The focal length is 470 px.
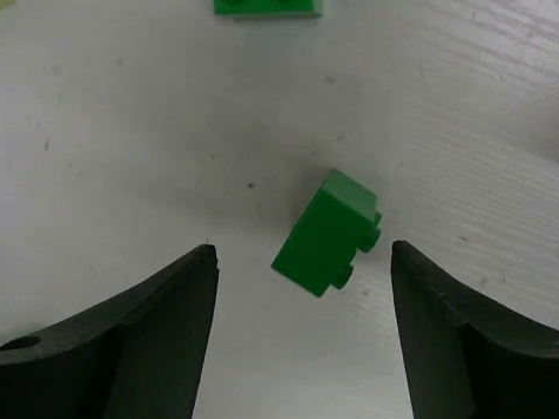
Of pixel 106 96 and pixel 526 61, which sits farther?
pixel 106 96

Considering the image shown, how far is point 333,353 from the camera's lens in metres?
0.191

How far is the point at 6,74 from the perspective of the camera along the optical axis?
188 mm

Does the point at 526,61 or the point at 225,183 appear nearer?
the point at 526,61

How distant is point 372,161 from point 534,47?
0.064 meters

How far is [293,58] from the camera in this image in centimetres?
16.0

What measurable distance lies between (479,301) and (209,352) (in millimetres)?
139

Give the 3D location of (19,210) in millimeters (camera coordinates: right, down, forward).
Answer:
(-109, 0, 205)

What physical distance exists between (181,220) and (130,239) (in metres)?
0.025

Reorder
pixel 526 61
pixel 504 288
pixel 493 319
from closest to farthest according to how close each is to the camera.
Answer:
pixel 493 319 < pixel 526 61 < pixel 504 288

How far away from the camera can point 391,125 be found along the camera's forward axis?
0.159 m

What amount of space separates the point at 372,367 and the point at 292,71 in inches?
4.75

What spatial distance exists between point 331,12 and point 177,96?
0.208 feet

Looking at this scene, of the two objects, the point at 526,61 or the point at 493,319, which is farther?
the point at 526,61

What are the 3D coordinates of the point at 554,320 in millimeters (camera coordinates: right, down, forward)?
(102, 42, 166)

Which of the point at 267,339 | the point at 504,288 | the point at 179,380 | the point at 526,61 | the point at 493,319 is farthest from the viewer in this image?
the point at 267,339

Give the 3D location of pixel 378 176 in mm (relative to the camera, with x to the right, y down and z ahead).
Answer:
(36, -12, 166)

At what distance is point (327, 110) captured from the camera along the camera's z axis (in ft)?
0.534

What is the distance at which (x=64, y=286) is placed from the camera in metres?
0.212

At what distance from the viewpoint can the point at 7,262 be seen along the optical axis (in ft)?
0.704

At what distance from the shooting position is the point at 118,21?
0.560 feet

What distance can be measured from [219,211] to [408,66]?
0.290 feet

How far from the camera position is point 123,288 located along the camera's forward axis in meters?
0.205
